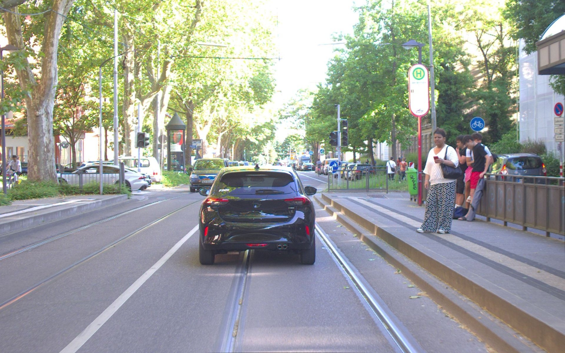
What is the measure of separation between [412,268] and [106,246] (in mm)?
7259

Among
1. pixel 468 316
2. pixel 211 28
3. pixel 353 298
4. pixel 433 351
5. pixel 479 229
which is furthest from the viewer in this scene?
pixel 211 28

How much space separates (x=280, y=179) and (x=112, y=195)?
71.1 ft

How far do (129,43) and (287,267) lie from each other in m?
48.8

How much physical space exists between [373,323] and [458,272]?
169 centimetres

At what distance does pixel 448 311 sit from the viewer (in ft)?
32.9

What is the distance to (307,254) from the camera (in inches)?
562

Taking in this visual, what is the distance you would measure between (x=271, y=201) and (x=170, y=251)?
343 cm

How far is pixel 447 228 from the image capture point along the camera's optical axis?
16.3 metres

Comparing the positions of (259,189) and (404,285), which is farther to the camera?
(259,189)

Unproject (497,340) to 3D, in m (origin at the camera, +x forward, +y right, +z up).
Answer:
(7.97, 1.72, -1.32)

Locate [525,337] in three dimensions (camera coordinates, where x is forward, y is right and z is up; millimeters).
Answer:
(7889, 1917, -1282)

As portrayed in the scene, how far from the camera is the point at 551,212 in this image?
635 inches

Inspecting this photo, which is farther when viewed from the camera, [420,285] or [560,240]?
[560,240]

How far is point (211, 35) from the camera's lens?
194 feet

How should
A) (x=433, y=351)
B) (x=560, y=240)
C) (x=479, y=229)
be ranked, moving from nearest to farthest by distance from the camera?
(x=433, y=351), (x=560, y=240), (x=479, y=229)

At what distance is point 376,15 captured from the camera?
61.8 meters

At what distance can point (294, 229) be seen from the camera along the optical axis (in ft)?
45.4

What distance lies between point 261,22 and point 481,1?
1813 centimetres

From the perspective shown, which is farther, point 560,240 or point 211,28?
point 211,28

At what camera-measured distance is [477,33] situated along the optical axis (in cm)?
7996

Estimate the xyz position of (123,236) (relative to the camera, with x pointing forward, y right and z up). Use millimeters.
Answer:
(20703, -3234, -1292)

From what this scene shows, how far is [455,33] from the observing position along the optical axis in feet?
225
